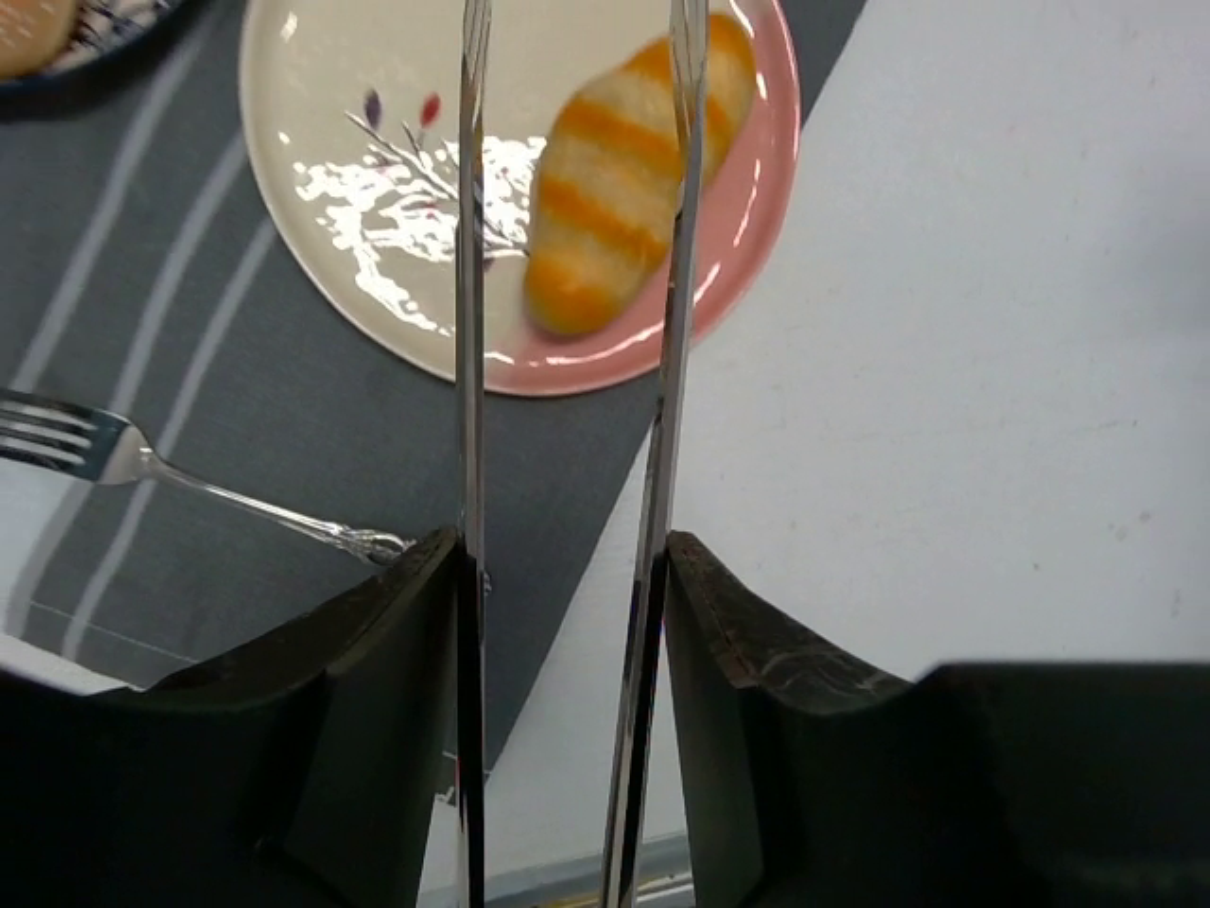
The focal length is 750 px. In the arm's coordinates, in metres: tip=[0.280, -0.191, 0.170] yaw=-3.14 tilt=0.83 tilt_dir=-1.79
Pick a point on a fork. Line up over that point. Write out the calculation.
Fork: pixel (86, 443)
Where the gripper would land: (492, 473)
Gap right in the image ~ -0.148 m
Gap up in the image ~ 0.013 m
Image right, in the arm's axes = (cos(yaw), sin(yaw)) = (cos(-3.14), sin(-3.14)) = (-1.000, -0.002)
Image up, in the arm's axes = (-sin(yaw), cos(yaw)) = (0.002, -1.000)
Move = gap right * image right + gap up * image up = -0.148 * (-1.000, -0.002) + 0.013 * (0.002, -1.000) = (0.148, -0.013) m
New position = tip + move = (0.280, -0.191) + (0.148, -0.013) = (0.428, -0.204) m
Length of the move = sqrt(0.148**2 + (-0.013)**2) = 0.149 m
Lined up already (within 0.02 m)? 0.149 >= 0.02, so no
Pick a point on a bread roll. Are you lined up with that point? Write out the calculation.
Bread roll: pixel (607, 184)
Where the gripper would land: (492, 473)
Gap right in the image ~ 0.037 m
Gap up in the image ~ 0.103 m
Image right, in the arm's axes = (cos(yaw), sin(yaw)) = (cos(-3.14), sin(-3.14)) = (-1.000, -0.002)
Image up, in the arm's axes = (-sin(yaw), cos(yaw)) = (0.002, -1.000)
Move = gap right * image right + gap up * image up = 0.037 * (-1.000, -0.002) + 0.103 * (0.002, -1.000) = (-0.037, -0.103) m
New position = tip + move = (0.280, -0.191) + (-0.037, -0.103) = (0.243, -0.294) m
Length of the move = sqrt((-0.037)**2 + (-0.103)**2) = 0.109 m
Lined up (within 0.02 m)? 0.109 >= 0.02, so no
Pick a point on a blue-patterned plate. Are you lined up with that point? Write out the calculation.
Blue-patterned plate: pixel (95, 46)
Where the gripper would land: (492, 473)
Gap right in the image ~ -0.130 m
Gap up in the image ~ 0.145 m
Image right, in the arm's axes = (cos(yaw), sin(yaw)) = (cos(-3.14), sin(-3.14)) = (-1.000, -0.002)
Image up, in the arm's axes = (-sin(yaw), cos(yaw)) = (0.002, -1.000)
Move = gap right * image right + gap up * image up = -0.130 * (-1.000, -0.002) + 0.145 * (0.002, -1.000) = (0.130, -0.145) m
New position = tip + move = (0.280, -0.191) + (0.130, -0.145) = (0.410, -0.336) m
Length of the move = sqrt(0.130**2 + (-0.145)**2) = 0.195 m
Lined up (within 0.02 m)? 0.195 >= 0.02, so no
